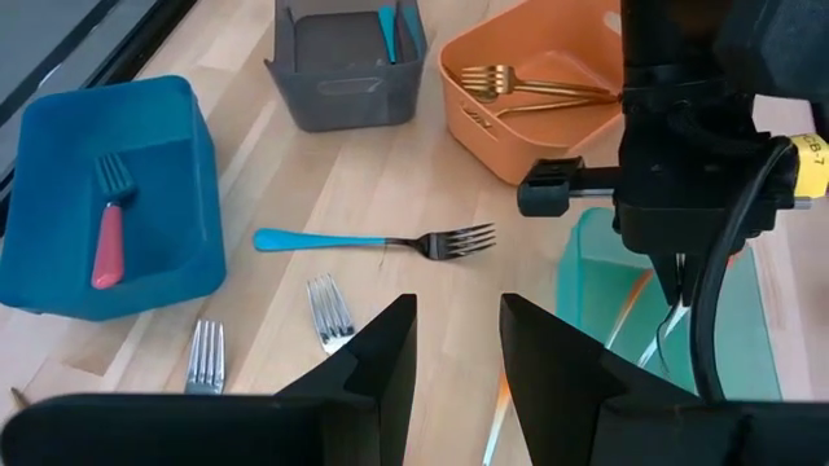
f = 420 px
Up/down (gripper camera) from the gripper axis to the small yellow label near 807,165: up
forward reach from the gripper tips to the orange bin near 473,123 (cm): 27.4
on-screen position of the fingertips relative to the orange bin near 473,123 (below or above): below
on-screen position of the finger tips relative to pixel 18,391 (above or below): above
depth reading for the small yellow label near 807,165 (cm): 18.4
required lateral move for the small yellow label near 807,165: right
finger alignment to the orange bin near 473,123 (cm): 3.6 right, then 2.4 up
